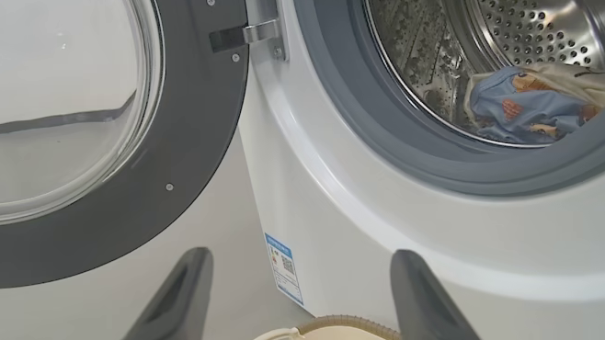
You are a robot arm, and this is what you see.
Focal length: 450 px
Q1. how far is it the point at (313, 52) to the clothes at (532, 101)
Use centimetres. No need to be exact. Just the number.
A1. 21

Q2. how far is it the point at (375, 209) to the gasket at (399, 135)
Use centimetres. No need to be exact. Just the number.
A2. 9

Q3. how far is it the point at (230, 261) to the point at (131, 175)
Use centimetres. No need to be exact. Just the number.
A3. 43

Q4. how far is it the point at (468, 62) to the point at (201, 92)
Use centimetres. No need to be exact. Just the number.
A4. 43

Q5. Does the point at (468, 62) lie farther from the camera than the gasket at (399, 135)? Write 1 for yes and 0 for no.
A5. 1

